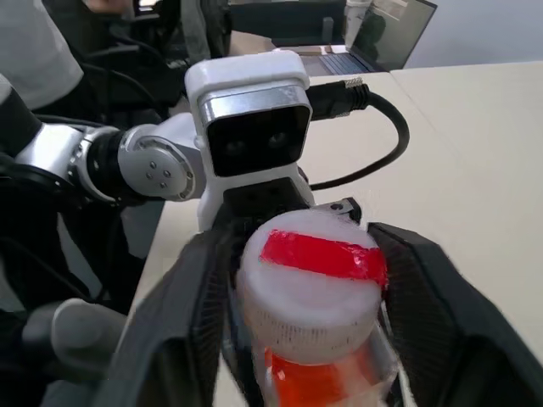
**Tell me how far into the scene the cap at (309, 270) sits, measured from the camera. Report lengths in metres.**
About 0.085 m.

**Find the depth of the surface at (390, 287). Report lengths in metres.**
About 0.084 m.

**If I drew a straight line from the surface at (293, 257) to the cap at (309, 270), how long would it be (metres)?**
About 0.005 m.

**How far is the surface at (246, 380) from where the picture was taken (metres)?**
About 0.096 m.

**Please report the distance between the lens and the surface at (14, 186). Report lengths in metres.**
About 0.270 m.

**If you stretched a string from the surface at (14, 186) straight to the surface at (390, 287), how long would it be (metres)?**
About 0.304 m.

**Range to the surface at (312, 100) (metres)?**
About 0.142 m.

